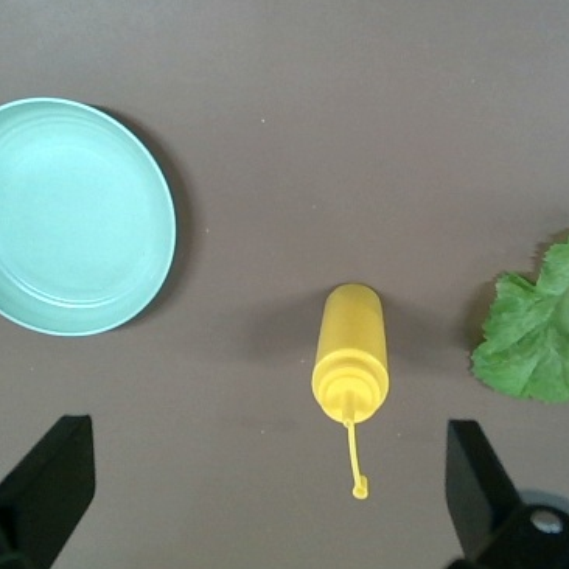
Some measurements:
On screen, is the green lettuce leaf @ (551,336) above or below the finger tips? above
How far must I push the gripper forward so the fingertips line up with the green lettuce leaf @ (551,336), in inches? 12.3 in
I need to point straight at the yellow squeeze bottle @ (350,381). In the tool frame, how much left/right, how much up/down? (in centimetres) right: 3.1 cm, down: 4.7 cm
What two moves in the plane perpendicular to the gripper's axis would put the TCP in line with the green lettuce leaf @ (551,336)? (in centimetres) right: 20.5 cm, down: 7.6 cm
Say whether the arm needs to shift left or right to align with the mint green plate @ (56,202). left
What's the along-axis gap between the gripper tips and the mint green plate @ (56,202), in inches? 13.6 in
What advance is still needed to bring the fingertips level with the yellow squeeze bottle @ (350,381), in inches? 5.9 in
